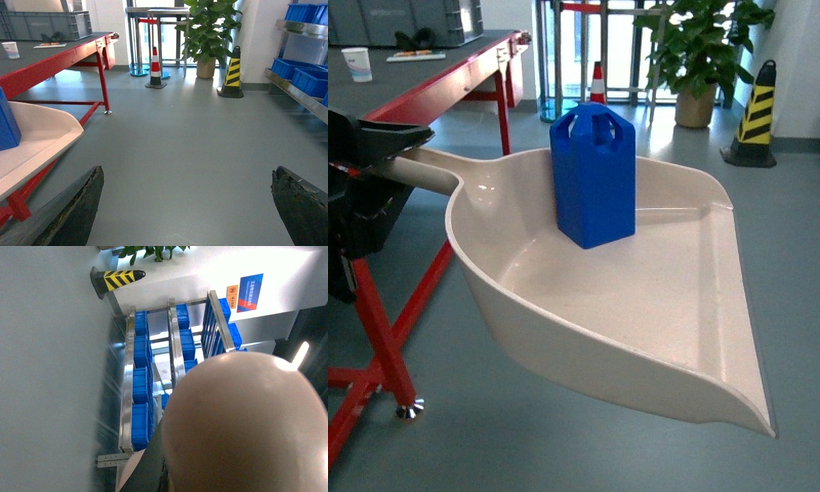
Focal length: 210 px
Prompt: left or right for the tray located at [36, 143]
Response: Left

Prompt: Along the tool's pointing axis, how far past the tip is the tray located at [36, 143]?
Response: Around 16.0 centimetres

